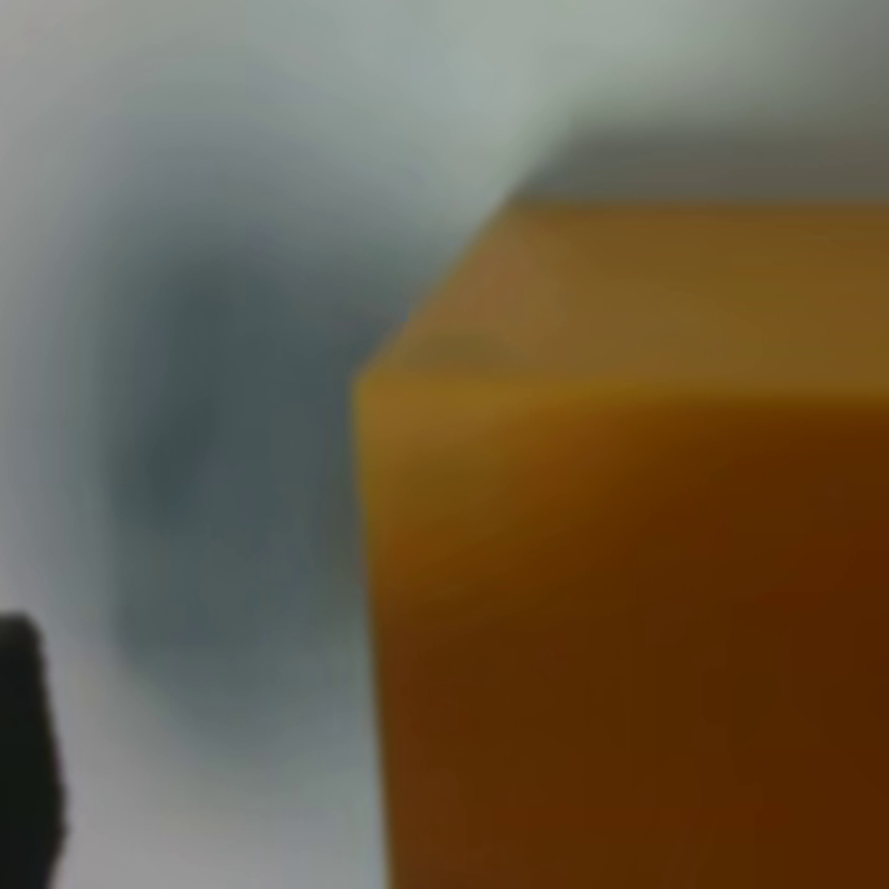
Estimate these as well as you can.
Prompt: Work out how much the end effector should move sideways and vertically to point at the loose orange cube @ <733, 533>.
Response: 0.5 centimetres to the right and 2.7 centimetres up.

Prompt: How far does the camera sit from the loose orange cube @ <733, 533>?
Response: ~8.9 centimetres.

